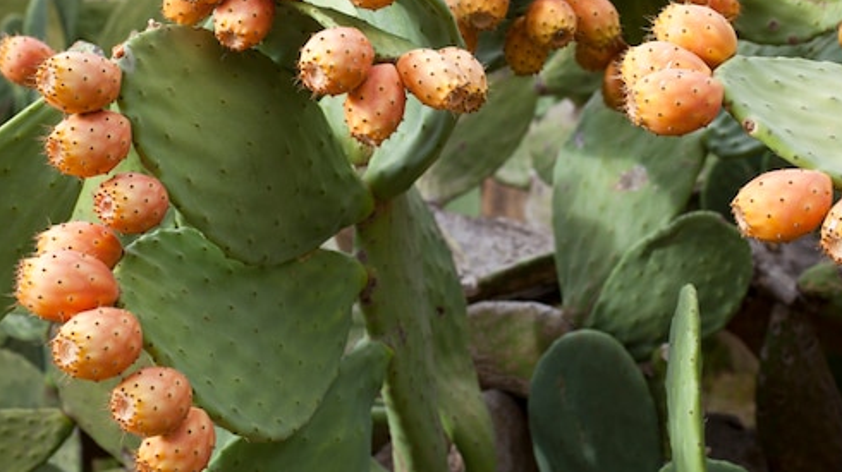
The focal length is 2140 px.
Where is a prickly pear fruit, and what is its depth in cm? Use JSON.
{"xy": [64, 284], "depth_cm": 144.3}
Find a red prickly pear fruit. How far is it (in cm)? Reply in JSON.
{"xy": [782, 205], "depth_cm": 143.1}
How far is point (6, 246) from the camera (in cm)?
172.4
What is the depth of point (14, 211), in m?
1.711
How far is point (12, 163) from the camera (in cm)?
168.0
